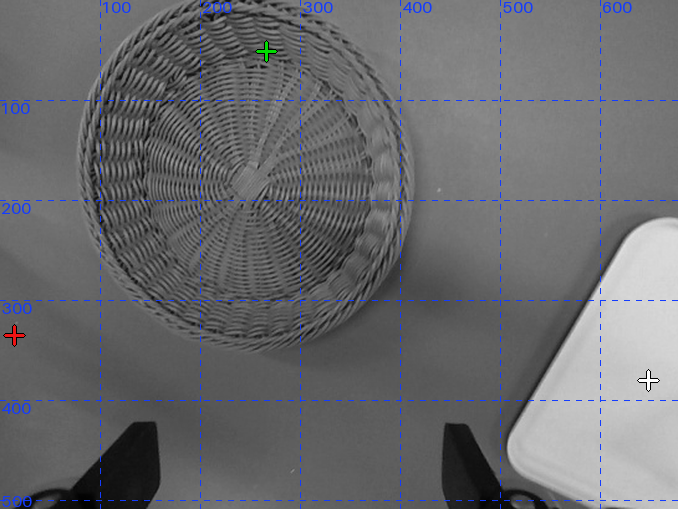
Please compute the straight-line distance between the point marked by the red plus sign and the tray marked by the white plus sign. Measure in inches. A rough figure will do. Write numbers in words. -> Twenty-six inches
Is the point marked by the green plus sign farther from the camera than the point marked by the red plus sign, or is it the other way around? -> The point marked by the red plus sign
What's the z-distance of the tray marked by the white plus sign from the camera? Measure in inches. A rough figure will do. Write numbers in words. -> Sixteen inches
